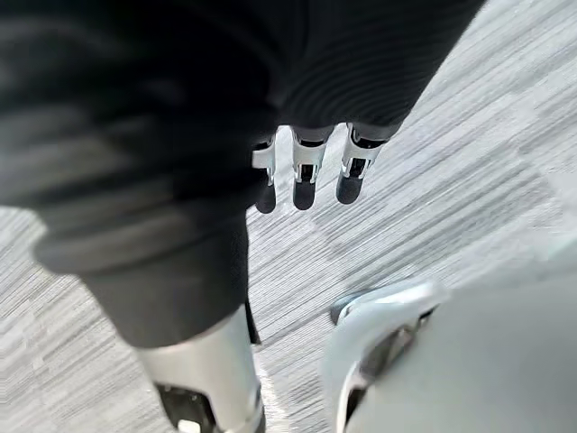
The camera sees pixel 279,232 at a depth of 56.1 centimeters.
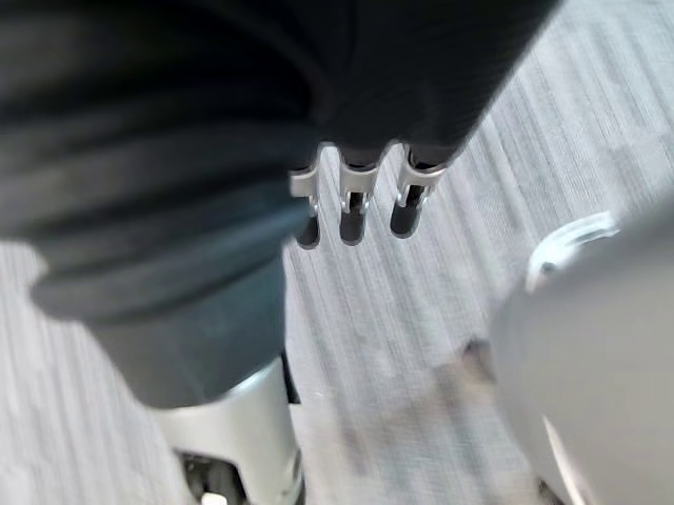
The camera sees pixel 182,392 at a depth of 5.9 centimeters.
